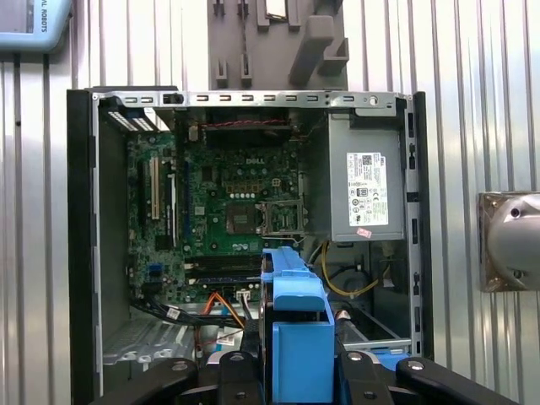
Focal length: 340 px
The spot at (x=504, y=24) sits 548 mm from the camera.
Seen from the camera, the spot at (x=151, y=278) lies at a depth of 467 mm.
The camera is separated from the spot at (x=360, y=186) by 355 mm.
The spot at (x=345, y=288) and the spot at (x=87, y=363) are 346 mm apart.
